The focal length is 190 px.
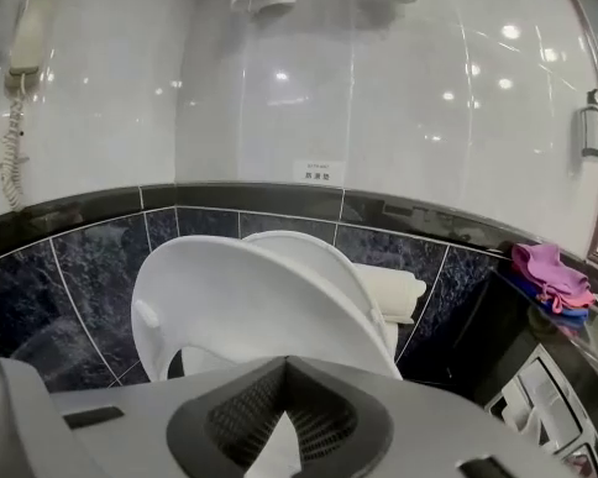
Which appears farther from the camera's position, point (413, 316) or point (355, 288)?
point (413, 316)

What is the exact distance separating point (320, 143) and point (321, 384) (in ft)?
1.231

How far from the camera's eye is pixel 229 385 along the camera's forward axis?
0.206 ft

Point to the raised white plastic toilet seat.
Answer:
[251,300]

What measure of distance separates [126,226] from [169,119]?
0.308 m

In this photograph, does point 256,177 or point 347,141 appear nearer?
point 347,141

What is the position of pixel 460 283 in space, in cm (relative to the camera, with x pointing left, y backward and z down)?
(-34.8, -32.7, 8.5)

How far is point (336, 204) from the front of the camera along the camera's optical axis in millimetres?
366

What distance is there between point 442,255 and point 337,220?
8.92 inches

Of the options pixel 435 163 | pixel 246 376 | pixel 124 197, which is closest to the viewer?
pixel 246 376

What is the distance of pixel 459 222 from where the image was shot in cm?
30.5

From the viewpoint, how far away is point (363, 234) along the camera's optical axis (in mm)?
366

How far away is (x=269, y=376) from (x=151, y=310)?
12.8 cm

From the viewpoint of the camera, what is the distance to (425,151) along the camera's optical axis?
297 millimetres

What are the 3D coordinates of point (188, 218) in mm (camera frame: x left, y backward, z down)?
(315, -487, -66)

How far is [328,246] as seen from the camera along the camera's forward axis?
0.204 meters

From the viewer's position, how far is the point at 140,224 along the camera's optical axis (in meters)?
0.382

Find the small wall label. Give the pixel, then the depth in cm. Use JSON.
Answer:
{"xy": [316, 171], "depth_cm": 36.3}

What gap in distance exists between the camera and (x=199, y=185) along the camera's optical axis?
1.466 feet
